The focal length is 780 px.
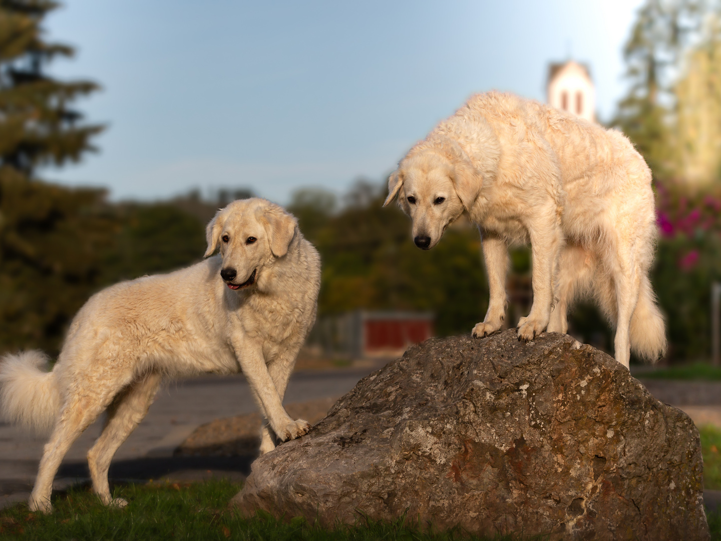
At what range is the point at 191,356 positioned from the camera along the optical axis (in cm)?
621

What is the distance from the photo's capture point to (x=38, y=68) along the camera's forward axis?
108 feet

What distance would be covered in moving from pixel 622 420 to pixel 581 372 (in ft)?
1.23

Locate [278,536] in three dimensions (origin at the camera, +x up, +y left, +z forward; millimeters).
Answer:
(-1554, 481, 4548)

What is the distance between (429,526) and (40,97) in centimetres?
3176

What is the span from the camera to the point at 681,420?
4.93 metres

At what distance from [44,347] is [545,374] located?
28851mm

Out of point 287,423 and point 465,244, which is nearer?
point 287,423

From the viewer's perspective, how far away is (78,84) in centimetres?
3267

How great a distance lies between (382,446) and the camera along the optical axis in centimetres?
489

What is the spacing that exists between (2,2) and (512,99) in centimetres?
3238

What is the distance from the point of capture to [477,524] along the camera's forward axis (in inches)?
185

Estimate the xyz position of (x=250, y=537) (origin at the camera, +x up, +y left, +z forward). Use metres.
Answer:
(-1.57, 0.64, 4.57)

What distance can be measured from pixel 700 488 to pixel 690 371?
598 inches

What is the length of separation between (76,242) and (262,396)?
29270 mm

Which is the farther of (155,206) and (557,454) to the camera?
(155,206)

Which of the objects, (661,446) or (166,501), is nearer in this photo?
(661,446)

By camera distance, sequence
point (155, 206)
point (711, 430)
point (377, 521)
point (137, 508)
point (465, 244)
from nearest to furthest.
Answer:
point (377, 521), point (137, 508), point (711, 430), point (465, 244), point (155, 206)

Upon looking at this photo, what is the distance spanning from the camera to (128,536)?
472 centimetres

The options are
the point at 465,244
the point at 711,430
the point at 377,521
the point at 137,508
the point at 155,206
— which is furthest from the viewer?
the point at 155,206

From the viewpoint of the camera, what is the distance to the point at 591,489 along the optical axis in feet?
15.4

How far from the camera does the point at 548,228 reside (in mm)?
5463

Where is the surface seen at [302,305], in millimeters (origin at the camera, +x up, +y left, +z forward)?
(-261, 438, 5852)
